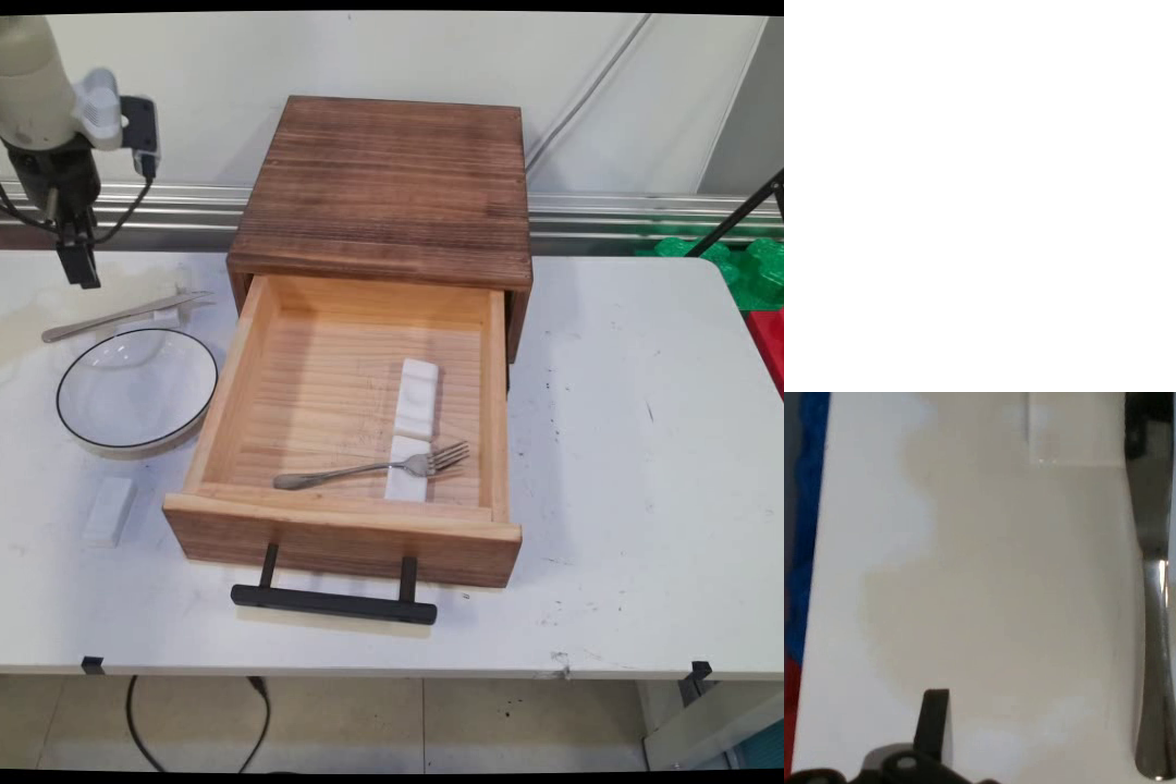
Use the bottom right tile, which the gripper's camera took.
> Distance of the knife located at (1153, 575) from the lens in metres? Roughly is fine. Digits only.
0.28
> Please report the distance between the lens and the spot at pixel (1109, 631). (in metres) Roughly is fine. Digits only.
0.30
> Tell me the distance from the viewpoint to the spot at pixel (820, 765). (in metres) Roughly is fine. Digits only.
0.37
> So how far away from us is the spot at pixel (840, 758) in this picture in metres? Roughly is fine. Digits only.
0.37
> What depth does the camera see the spot at pixel (985, 624) at in metres? Roughly is fine. Digits only.
0.31
> Work out how far the spot at pixel (1090, 727) is from the camera's viewpoint. (in metres) Roughly is fine. Digits only.
0.32
> Please report the distance between the lens and the spot at pixel (876, 537). (in metres) Roughly is fine. Digits only.
0.31
